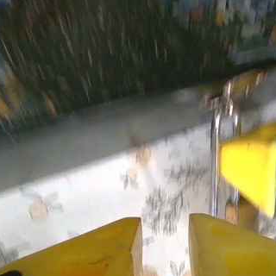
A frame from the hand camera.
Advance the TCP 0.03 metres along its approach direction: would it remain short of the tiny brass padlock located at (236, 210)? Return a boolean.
true
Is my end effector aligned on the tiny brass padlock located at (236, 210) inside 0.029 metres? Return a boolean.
false
